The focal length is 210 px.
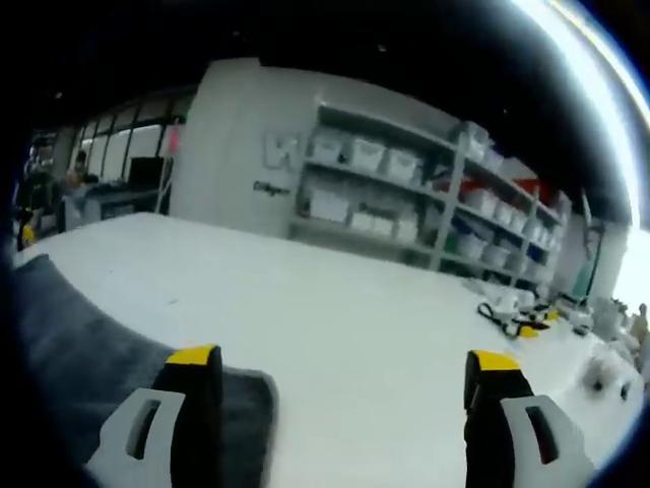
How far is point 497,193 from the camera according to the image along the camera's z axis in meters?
2.597

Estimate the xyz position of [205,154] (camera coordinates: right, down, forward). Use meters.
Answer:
(-1.604, -1.190, 2.025)

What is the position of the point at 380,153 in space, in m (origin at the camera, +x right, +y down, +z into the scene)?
(0.361, -0.883, 1.736)

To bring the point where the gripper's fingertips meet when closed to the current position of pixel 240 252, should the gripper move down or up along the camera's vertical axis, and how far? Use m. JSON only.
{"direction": "up", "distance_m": 0.057}

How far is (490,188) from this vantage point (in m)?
2.565

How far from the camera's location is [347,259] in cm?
78.4

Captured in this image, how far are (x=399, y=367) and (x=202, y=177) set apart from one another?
2.738 metres

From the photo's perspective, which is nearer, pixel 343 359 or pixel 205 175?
pixel 343 359

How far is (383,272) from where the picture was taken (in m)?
0.733

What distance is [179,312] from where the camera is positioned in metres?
0.259

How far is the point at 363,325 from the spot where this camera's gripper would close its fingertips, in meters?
0.263

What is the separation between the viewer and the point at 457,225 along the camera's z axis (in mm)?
2688

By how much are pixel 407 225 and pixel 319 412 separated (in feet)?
7.339

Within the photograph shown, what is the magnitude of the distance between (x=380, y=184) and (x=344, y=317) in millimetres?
2292

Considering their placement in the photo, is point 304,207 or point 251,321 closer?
point 251,321

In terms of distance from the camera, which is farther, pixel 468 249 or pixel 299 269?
pixel 468 249

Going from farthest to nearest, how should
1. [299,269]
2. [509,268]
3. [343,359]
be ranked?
1. [509,268]
2. [299,269]
3. [343,359]

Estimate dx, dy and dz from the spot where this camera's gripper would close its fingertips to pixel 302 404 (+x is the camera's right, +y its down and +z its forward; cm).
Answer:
(-5.1, 10.6, 6.1)

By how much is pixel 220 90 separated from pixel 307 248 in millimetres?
2620

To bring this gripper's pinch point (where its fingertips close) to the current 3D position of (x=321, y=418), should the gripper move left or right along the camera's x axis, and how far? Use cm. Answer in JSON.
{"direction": "left", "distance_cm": 3.0}

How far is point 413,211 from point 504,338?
233.1 centimetres

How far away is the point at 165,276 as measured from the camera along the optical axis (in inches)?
13.18

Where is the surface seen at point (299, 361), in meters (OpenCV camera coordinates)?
(-0.053, 0.141, 0.254)

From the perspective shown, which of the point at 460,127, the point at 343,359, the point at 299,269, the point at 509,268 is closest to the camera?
the point at 343,359

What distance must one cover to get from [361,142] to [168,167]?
2210 mm

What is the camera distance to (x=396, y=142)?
2.244 meters

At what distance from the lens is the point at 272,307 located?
364 mm
